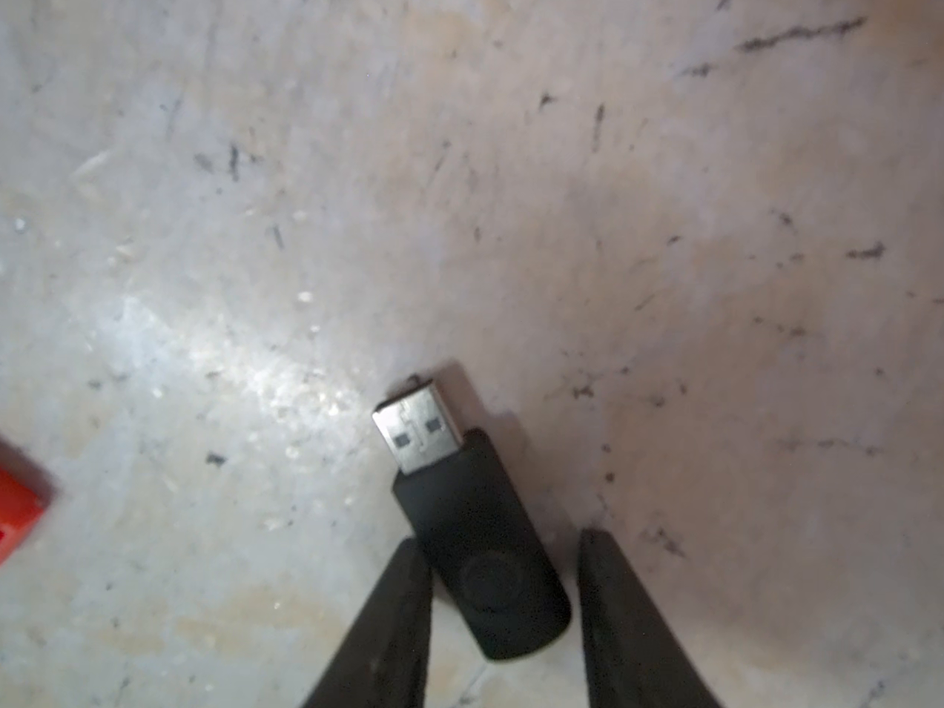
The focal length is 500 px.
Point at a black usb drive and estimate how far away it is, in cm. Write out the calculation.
Position in the image: (481, 546)
Edges: (405, 393), (533, 650)
Apparent span = sqrt((533 - 405)**2 + (650 - 393)**2) = 287 px
Physical span ~ 5.2 cm
Depth = focal length * physical span / apparent span = 500 * 5.2 / 287 = 9.1 cm
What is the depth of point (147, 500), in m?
0.096
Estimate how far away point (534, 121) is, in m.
0.080
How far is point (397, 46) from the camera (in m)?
0.077
